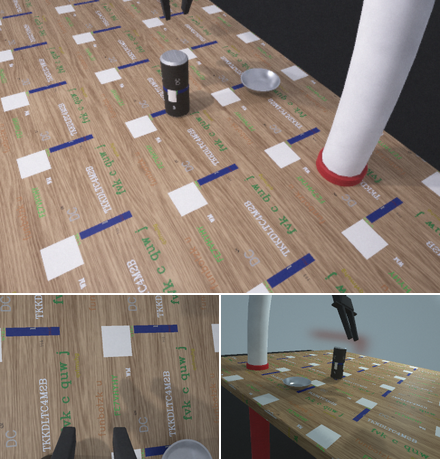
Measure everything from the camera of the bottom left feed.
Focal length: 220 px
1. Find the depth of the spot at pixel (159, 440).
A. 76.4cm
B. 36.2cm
B. 36.2cm
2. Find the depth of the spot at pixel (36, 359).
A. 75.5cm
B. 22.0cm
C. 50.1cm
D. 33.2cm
D. 33.2cm
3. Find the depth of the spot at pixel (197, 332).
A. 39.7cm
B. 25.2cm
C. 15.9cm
A. 39.7cm
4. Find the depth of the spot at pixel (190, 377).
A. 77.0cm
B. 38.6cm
B. 38.6cm
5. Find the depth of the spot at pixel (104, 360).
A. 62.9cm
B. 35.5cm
B. 35.5cm
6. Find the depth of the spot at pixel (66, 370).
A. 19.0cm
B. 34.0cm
B. 34.0cm
